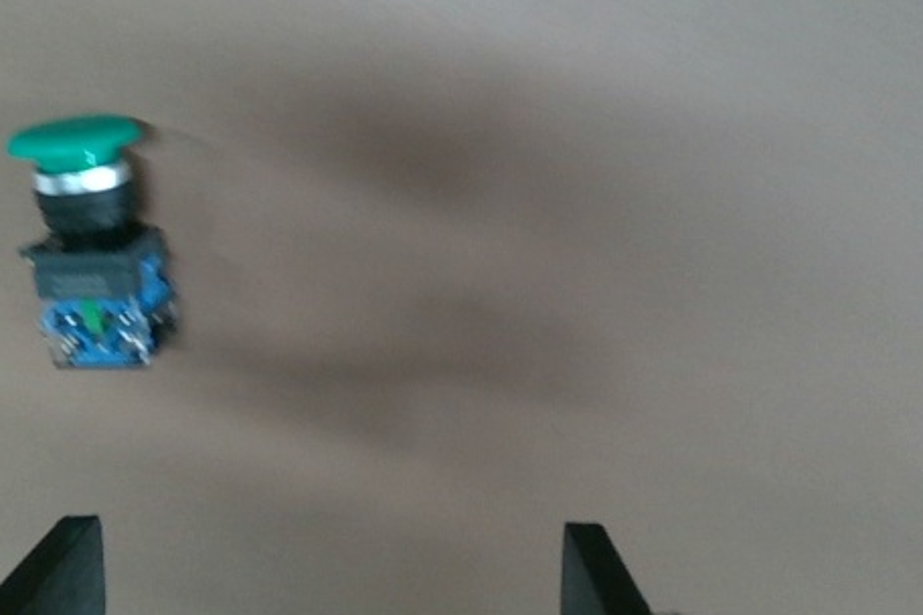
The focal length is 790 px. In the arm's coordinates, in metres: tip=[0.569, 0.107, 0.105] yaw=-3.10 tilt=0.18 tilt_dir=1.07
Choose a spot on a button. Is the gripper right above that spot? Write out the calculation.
Button: pixel (88, 251)
Spot straight below the gripper: (387, 339)
Offset right in the picture ≈ -0.092 m
Offset up in the picture ≈ 0.038 m
Picture right, in the arm's axes = (cos(yaw), sin(yaw)) = (cos(-3.10), sin(-3.10)) = (-0.999, -0.042)
Picture up, in the arm's axes = (-sin(yaw), cos(yaw)) = (0.042, -0.999)
Move = offset right × picture right + offset up × picture up = -0.092 × (-0.999, -0.042) + 0.038 × (0.042, -0.999) = (0.094, -0.034) m
Goal = tip + move = (0.569, 0.107) + (0.094, -0.034) = (0.663, 0.073) m
Length of the move = √(0.094² + (-0.034)²) = 0.100 m
Lined up (within 0.02 m)? 0.100 ≥ 0.02, so no
